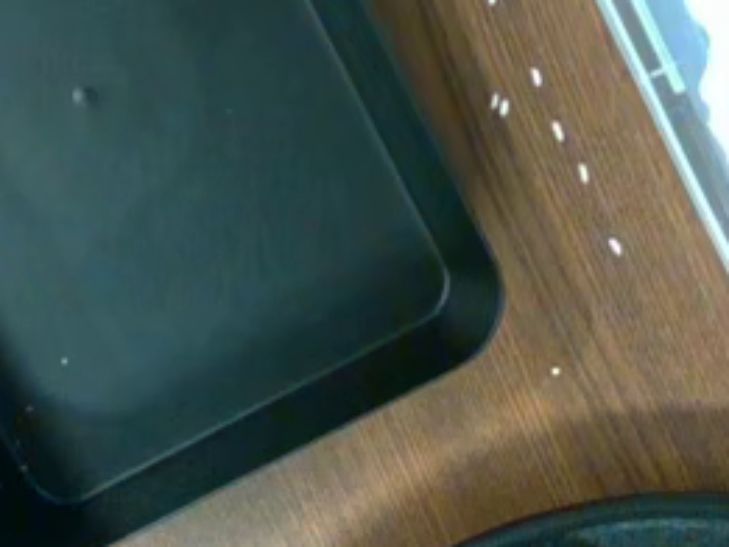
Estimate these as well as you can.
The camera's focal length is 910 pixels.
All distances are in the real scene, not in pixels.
* **straight-line distance the point at (x=398, y=73) to the point at (x=283, y=110):** 0.044 meters
* **depth at the point at (x=283, y=110):** 0.314 meters
* **the point at (x=398, y=73) observed depth:** 0.296 meters
* **the point at (x=548, y=366) observed depth:** 0.332 meters
* **camera range to the point at (x=409, y=294):** 0.324 meters
* **range the point at (x=548, y=366) to the point at (x=632, y=325):** 0.034 meters
* **Euclidean distance the point at (x=409, y=294) to the point at (x=135, y=456):** 0.113 meters
* **the point at (x=632, y=325) depth (from camera):** 0.334 meters
